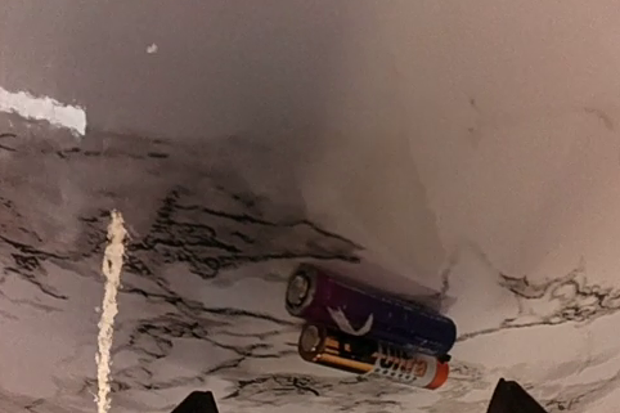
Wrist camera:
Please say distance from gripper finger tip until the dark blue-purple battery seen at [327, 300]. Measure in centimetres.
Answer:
3.4
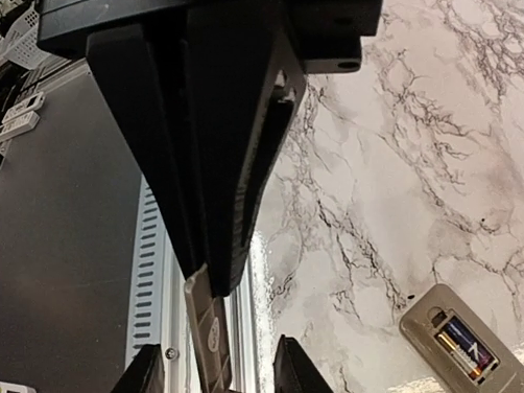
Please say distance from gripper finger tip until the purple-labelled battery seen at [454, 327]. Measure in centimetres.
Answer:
19.7
